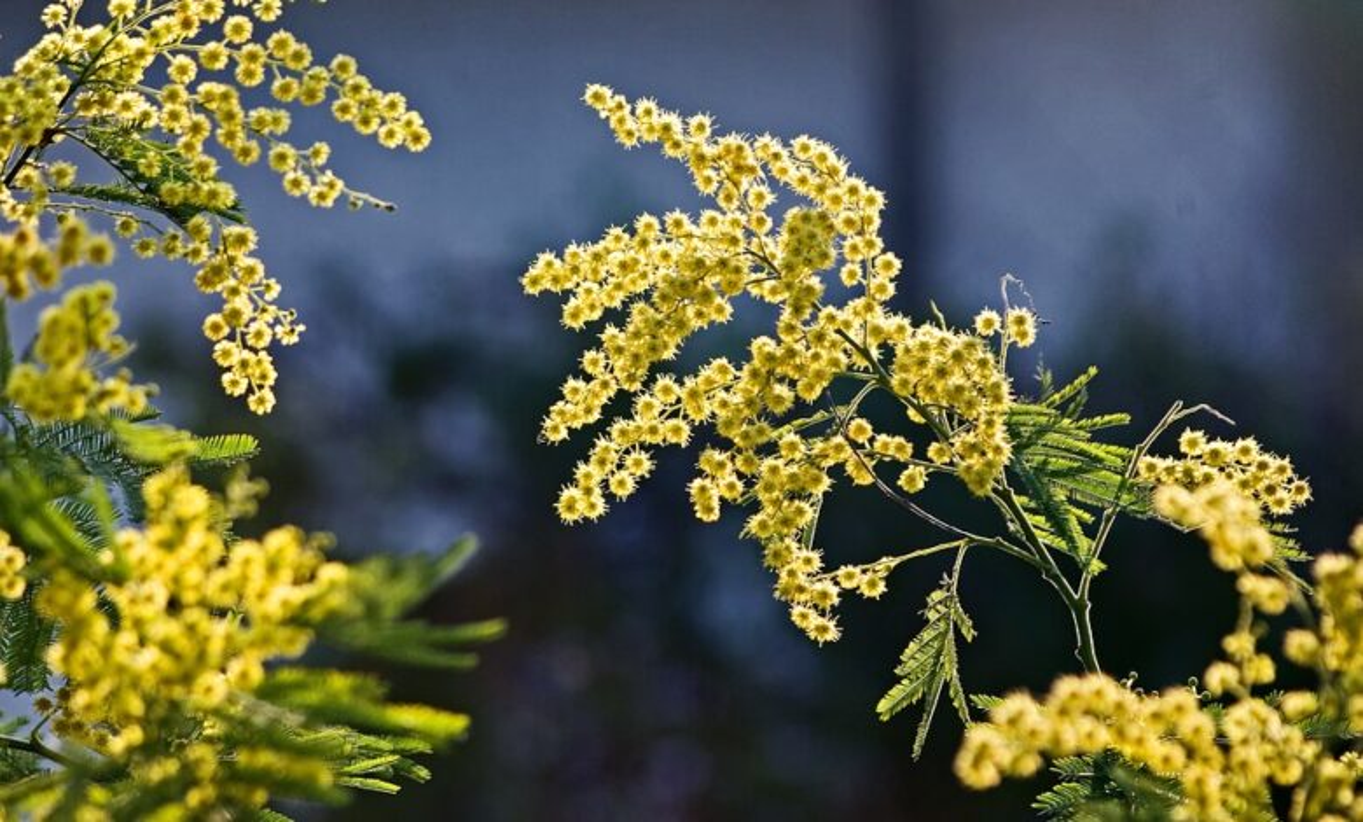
[request] Distance from camera: which is greater, the surface at (133,586) or the green fern-like leaf at (932,665)? Answer in a sentence.
[reply] It's the green fern-like leaf at (932,665).
[request] Depth estimate for the green leaflet at (395,600), please. Report lengths in centimetres. Answer in a sentence.
[reply] It's 38.3 cm away.
[request] Calculate the distance from the green leaflet at (395,600) to the green fern-like leaf at (932,665). Report lengths in centimetres. Tell me briefly.
[reply] Estimated: 19.2 cm.
[request] Taking the surface at (273,681) as the reference, how far behind it is the surface at (1141,499) in depth? Report lengths in centimetres. Tell me briefly.
[reply] 14.7 cm.
[request] What's the depth of the yellow flower cluster at (780,364) in this frame? Report lengths in centimetres. Tell me briefly.
[reply] Depth: 52.7 cm.
